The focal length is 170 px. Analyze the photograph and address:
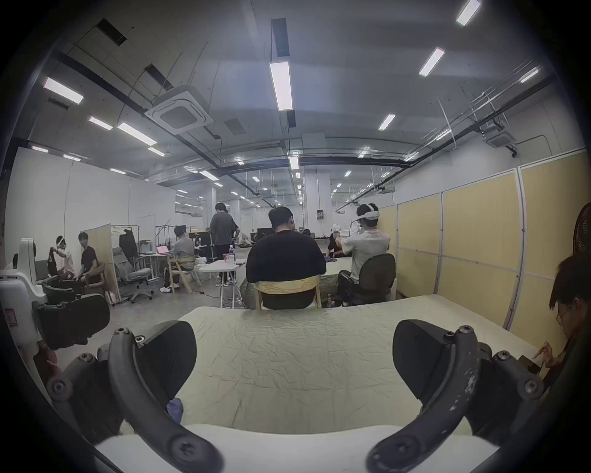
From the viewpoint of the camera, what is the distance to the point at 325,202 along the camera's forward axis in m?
5.796

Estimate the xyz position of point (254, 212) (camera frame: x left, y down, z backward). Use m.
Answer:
(1.613, -0.953, -6.679)

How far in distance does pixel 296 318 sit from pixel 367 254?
94.7 cm

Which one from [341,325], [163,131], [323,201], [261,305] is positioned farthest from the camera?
[323,201]

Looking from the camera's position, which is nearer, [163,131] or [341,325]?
[341,325]

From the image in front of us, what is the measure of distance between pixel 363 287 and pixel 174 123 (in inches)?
162.31

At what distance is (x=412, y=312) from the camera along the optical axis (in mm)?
947

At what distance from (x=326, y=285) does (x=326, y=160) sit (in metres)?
3.951

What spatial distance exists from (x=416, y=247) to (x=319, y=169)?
15.490 ft

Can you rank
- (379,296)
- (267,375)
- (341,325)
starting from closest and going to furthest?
(267,375) → (341,325) → (379,296)

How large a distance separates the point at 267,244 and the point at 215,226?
246.7cm

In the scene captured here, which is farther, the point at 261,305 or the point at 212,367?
the point at 261,305

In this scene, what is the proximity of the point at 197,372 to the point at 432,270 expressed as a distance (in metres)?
2.080

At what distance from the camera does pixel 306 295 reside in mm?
1352

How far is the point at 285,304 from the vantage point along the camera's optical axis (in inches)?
50.65

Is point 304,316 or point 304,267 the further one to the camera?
point 304,267

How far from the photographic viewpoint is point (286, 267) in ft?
4.055

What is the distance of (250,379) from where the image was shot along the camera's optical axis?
1.756 feet

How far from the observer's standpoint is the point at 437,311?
2.815ft

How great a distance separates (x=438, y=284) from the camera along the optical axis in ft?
4.371

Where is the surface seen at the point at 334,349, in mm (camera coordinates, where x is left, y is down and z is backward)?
(-188, 549, -729)

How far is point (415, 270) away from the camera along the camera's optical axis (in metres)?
1.743

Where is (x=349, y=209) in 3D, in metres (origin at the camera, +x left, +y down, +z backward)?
(-2.104, -1.064, -6.608)
